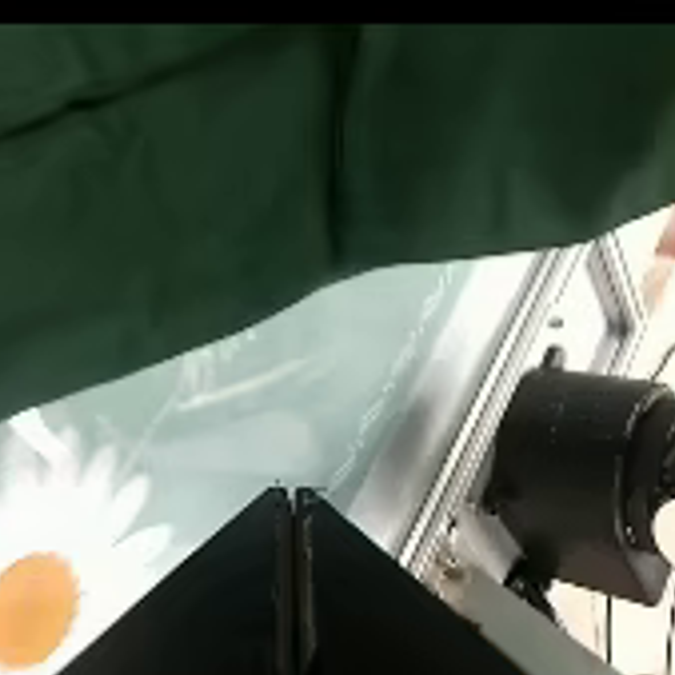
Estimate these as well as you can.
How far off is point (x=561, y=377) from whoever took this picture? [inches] 21.4 in
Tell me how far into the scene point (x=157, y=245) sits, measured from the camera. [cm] 33.7 cm
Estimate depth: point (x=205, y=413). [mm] 367 mm
